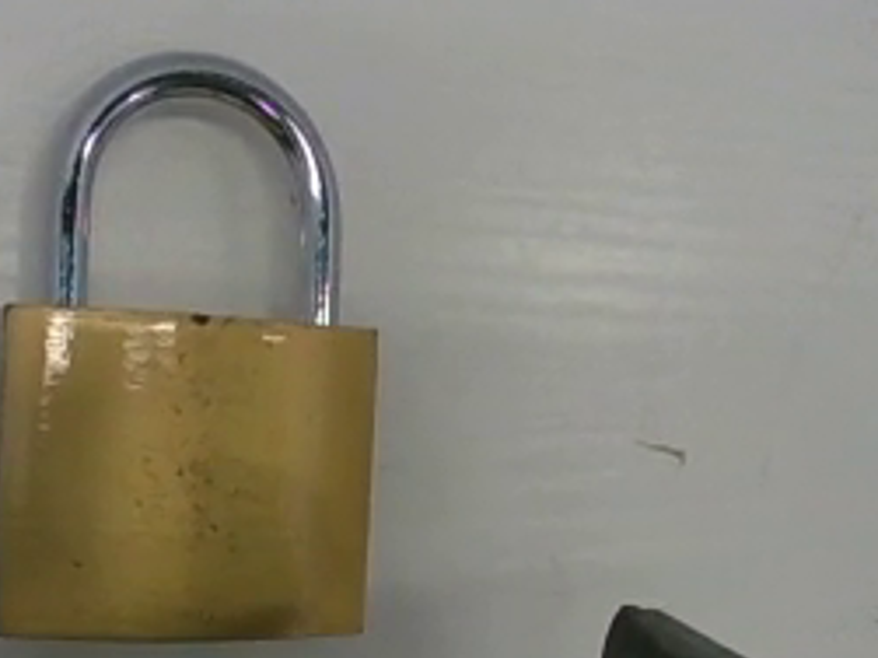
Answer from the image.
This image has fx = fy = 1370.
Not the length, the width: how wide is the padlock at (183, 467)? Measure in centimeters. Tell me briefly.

A grasp on the padlock at (183, 467) requires a jaw opening of about 4.6 centimeters.

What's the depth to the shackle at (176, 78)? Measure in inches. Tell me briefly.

In this image, the depth of the shackle at (176, 78) is roughly 6.9 inches.

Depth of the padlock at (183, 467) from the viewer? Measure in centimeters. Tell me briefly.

Along the camera's viewing axis, the padlock at (183, 467) is 16.6 centimeters out.

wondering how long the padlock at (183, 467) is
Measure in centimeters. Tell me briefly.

Judging from the image, the padlock at (183, 467) is about 7.4 centimeters long.

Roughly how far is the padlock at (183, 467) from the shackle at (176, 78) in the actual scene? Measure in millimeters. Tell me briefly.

From the padlock at (183, 467) to the shackle at (176, 78) it is 50 millimeters.

